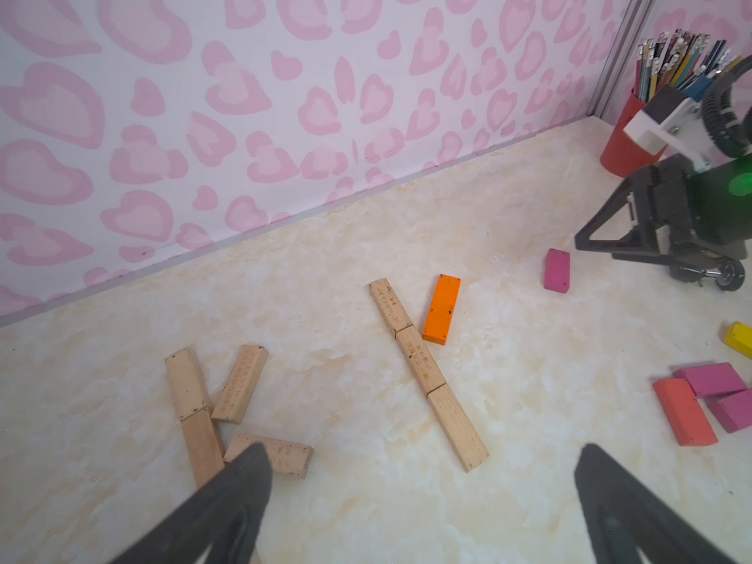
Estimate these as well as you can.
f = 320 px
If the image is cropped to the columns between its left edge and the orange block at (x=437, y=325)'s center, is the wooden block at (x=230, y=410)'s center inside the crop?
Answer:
yes
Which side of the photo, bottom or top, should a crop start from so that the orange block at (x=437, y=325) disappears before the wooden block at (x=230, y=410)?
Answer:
top
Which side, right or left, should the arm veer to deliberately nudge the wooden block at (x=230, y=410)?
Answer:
left
